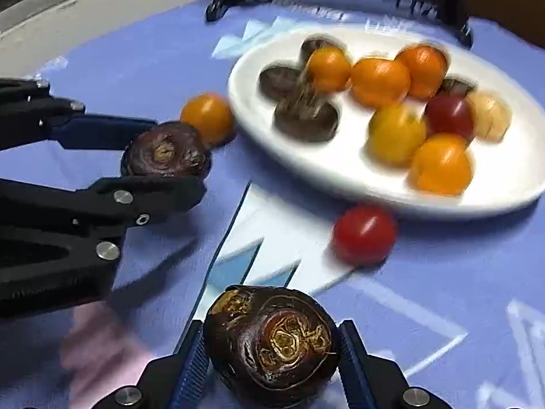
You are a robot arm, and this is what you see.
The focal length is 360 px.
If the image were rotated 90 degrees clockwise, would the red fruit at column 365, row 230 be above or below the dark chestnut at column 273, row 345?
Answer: below
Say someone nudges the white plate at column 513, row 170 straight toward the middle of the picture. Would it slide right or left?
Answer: left
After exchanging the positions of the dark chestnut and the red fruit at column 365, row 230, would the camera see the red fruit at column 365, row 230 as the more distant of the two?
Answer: no
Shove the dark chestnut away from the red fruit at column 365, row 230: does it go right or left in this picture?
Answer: left
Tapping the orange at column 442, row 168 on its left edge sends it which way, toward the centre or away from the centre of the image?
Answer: away from the centre
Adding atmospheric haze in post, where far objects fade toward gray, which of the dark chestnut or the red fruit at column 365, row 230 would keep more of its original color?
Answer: the dark chestnut
